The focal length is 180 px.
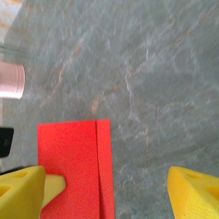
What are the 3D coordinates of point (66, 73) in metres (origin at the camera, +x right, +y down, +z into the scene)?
(-0.071, -0.059, 0.290)

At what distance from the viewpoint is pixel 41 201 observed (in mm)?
89

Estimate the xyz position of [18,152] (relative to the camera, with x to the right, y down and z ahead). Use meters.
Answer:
(-0.240, 0.114, 0.466)

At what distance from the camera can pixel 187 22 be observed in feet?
0.47

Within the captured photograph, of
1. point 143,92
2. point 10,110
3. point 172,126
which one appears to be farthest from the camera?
point 10,110

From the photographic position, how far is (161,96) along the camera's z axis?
159 mm

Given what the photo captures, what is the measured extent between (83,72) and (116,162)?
0.433 ft

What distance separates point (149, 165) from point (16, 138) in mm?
442

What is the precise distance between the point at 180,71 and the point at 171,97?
2.2 centimetres

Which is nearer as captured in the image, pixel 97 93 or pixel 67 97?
pixel 97 93

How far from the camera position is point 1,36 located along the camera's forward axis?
66.0cm

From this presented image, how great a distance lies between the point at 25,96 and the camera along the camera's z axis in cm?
44.0

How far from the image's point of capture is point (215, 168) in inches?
4.92

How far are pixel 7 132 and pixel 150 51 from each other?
0.693 feet

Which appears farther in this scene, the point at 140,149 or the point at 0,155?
the point at 0,155

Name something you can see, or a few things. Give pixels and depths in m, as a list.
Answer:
- plane (72, 164): 0.219 m

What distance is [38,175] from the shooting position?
8.4 cm

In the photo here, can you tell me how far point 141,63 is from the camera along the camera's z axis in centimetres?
17.7
